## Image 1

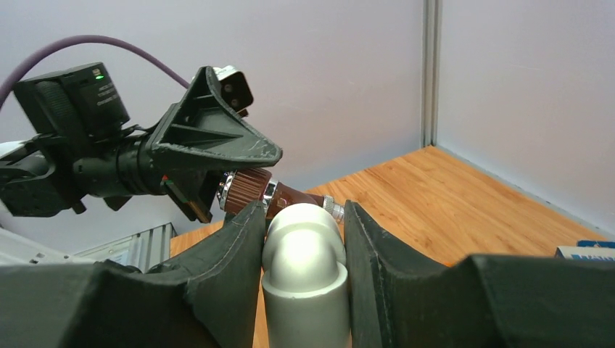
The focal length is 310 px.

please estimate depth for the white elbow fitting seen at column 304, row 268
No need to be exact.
About 11 centimeters.
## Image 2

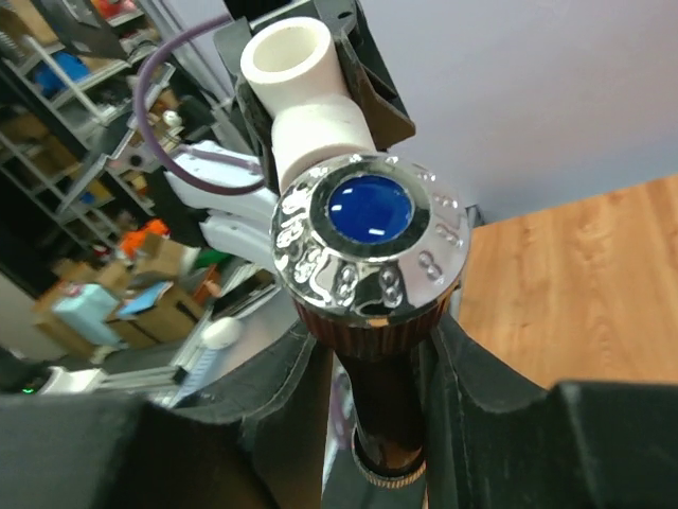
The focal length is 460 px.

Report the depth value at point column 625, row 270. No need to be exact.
About 48 centimeters.
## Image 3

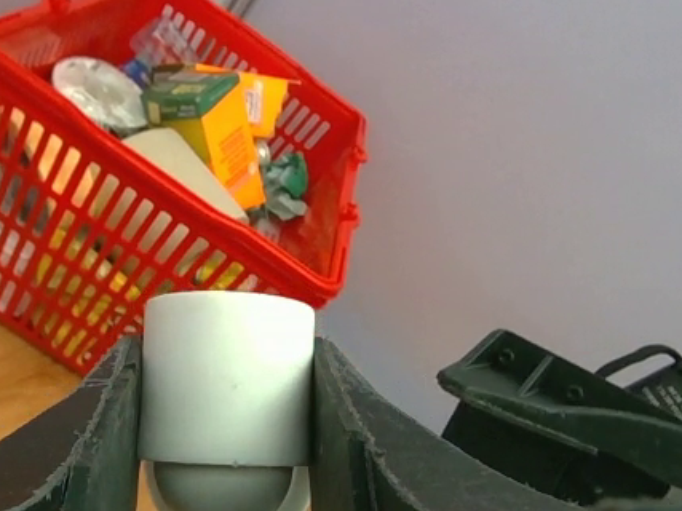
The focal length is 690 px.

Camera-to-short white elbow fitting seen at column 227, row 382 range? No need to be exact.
About 12 centimeters.
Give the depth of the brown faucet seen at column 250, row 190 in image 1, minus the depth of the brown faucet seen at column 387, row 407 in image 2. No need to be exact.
9 centimeters.
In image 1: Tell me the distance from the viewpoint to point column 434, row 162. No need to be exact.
About 78 centimeters.
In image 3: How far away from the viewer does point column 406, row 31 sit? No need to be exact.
About 89 centimeters.
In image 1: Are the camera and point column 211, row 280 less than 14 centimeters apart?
Yes.
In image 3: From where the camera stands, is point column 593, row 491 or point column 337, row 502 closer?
Point column 337, row 502.
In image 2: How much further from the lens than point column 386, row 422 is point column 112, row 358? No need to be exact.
About 298 centimeters.
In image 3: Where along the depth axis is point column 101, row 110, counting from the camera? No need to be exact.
About 59 centimeters.
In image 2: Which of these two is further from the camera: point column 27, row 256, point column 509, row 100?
Point column 27, row 256.
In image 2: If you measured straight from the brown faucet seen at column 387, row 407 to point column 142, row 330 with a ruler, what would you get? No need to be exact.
About 320 centimeters.
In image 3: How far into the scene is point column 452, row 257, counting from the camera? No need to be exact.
About 90 centimeters.
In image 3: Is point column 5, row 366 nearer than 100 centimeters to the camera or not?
Yes.
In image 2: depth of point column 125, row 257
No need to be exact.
About 340 centimeters.
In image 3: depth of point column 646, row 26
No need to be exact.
About 78 centimeters.
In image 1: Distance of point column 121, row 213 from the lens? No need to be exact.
About 70 centimeters.
